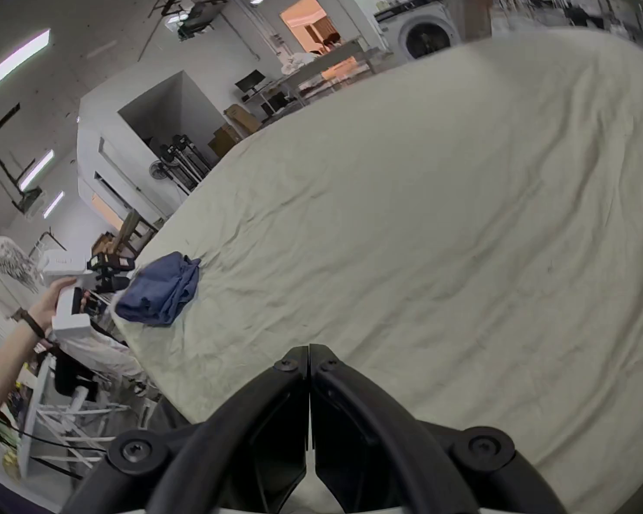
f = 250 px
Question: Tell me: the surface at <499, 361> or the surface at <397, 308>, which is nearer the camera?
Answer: the surface at <499, 361>

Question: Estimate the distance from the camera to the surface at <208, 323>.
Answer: around 0.341 m

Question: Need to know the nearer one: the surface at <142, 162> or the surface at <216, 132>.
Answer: the surface at <142, 162>

